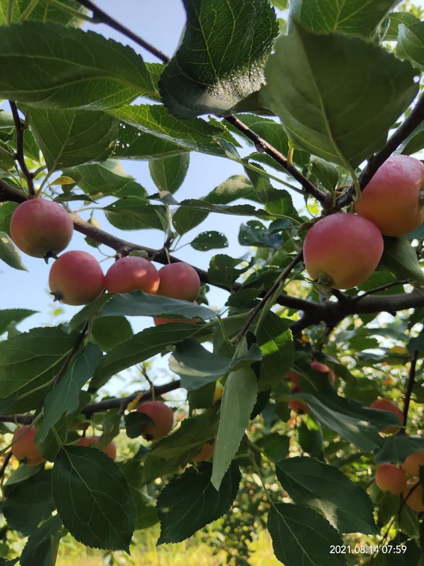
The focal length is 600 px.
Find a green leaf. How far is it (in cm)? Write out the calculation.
Pixel: (337, 93)
Opposite edges: (267, 65), (397, 117)
Size in pixels = √((397 − 267)² + (117 − 65)²) = 140 px
True size ≈ 5.8 cm
Depth = focal length × true size / size in pixels = 600 × 5.8 / 140 = 24.9 cm
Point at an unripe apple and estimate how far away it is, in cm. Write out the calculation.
Pixel: (342, 250)
Opposite edges: (306, 265), (380, 234)
Size in pixels = √((380 − 306)² + (265 − 234)²) = 80 px
True size ≈ 3.9 cm
Depth = focal length × true size / size in pixels = 600 × 3.9 / 80 = 29.2 cm
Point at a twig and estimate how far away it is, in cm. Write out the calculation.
Pixel: (277, 158)
Opposite edges: (224, 116), (325, 199)
Size in pixels = √((325 − 224)² + (199 − 116)²) = 131 px
True size ≈ 7.4 cm
Depth = focal length × true size / size in pixels = 600 × 7.4 / 131 = 33.9 cm
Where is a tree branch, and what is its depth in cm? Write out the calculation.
Pixel: (20, 148)
Opposite edges: (11, 100), (31, 195)
Size in pixels = √((31 − 11)² + (195 − 100)²) = 97 px
True size ≈ 6.1 cm
Depth = focal length × true size / size in pixels = 600 × 6.1 / 97 = 37.7 cm
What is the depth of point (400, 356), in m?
0.61
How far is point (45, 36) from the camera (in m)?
0.26
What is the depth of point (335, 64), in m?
0.24
